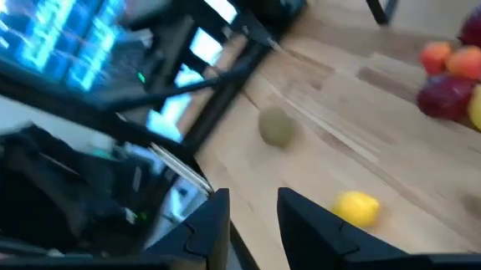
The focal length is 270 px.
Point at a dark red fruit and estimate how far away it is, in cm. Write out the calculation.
Location: (445, 95)
Endpoints: (441, 118), (450, 75)
Size in pixels = √((450 − 441)² + (118 − 75)²) = 44 px
True size ≈ 4.6 cm
Depth = focal length × true size ÷ size in pixels = 270 × 4.6 ÷ 44 = 28.2 cm
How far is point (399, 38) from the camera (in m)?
0.379
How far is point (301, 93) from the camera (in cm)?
47.7
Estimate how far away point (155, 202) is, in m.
0.707
